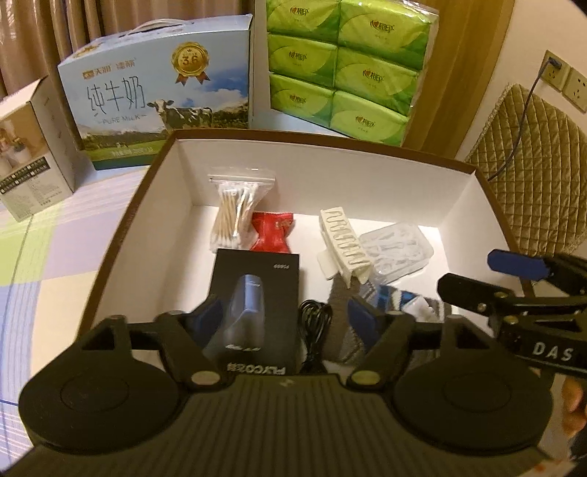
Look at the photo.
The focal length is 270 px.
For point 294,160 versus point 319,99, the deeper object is point 319,99.
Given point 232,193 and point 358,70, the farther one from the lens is point 358,70.
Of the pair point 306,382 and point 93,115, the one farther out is point 93,115.
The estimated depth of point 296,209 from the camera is 333 millimetres.
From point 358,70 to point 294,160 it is 216 millimetres.
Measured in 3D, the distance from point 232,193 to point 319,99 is 261 millimetres.
